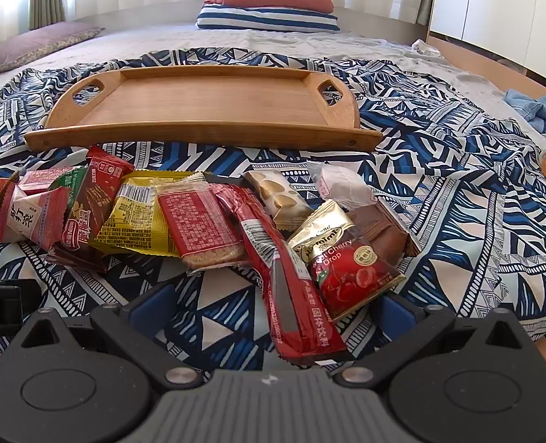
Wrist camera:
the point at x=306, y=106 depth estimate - 36.4 centimetres
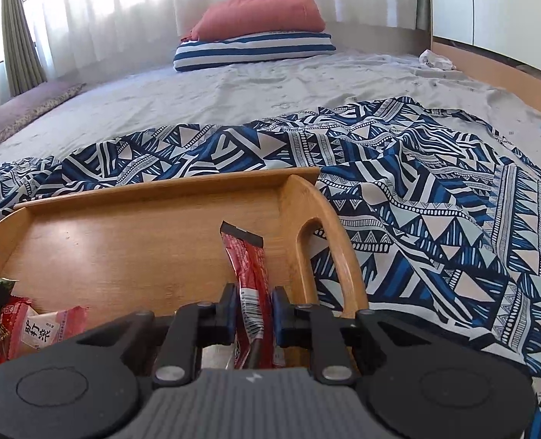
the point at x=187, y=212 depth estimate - 25.2 centimetres
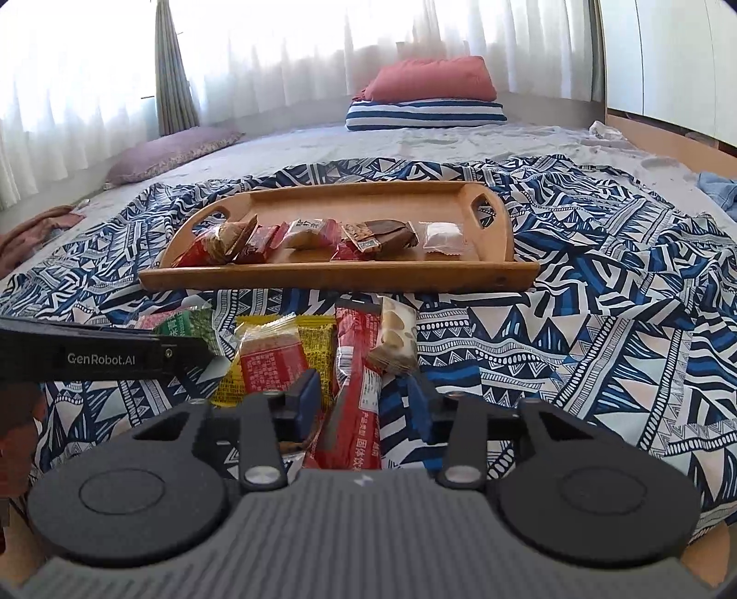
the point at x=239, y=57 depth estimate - 142.7 centimetres
